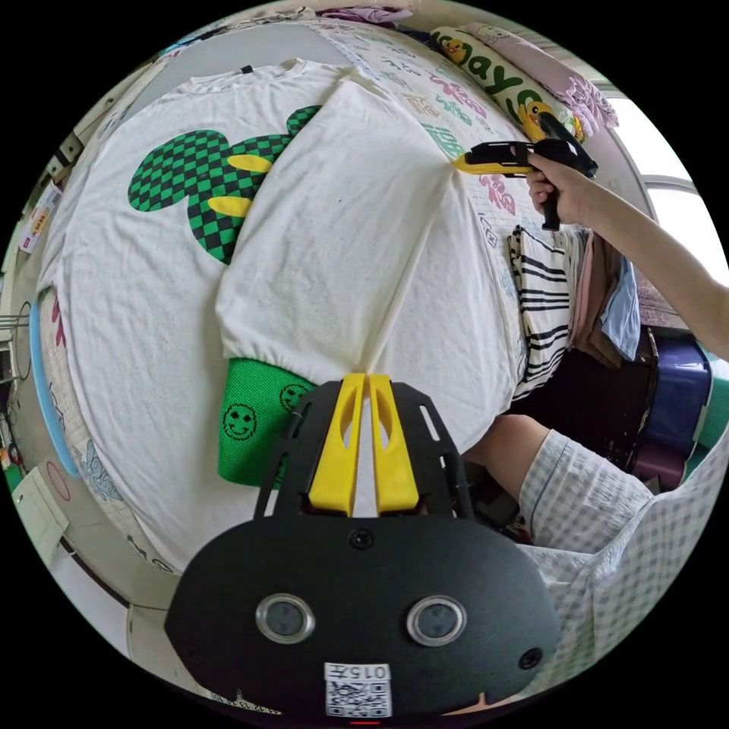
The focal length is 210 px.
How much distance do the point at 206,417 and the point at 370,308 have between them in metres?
0.175

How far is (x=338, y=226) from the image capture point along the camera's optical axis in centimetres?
17.1

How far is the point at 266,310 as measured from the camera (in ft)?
0.517

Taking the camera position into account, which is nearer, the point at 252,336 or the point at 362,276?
the point at 252,336

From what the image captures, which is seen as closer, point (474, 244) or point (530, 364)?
point (474, 244)

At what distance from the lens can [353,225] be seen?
178 mm

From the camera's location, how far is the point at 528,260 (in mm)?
295

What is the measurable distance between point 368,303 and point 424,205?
15.8cm

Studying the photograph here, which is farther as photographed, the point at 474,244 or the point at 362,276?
the point at 474,244

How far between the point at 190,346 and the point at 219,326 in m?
0.031

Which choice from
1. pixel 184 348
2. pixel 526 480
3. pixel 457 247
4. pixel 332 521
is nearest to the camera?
pixel 332 521

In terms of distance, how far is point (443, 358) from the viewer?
24.1 centimetres

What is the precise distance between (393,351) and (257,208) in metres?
0.186

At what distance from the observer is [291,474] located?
6.8 centimetres

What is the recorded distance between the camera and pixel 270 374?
15.0cm

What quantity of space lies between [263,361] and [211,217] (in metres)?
0.142

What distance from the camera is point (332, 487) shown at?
6.5cm

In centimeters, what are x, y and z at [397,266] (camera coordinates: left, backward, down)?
(-3.0, -20.2, -10.9)

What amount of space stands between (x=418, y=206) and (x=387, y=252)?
0.086m

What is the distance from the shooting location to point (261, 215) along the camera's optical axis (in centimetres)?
13.8

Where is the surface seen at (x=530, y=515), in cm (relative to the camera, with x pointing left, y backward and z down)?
(-28.2, -25.2, 24.9)

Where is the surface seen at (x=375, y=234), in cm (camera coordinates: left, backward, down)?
(-0.7, -18.9, -13.9)

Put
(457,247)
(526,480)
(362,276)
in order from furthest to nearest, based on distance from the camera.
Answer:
1. (526,480)
2. (457,247)
3. (362,276)
